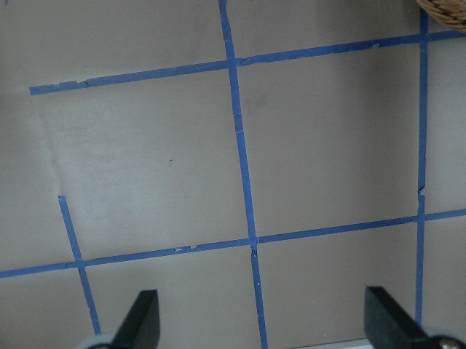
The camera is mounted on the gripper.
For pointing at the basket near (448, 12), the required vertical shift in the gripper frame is up.
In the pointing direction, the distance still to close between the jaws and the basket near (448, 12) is 20.0 centimeters.
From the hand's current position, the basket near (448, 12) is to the right.
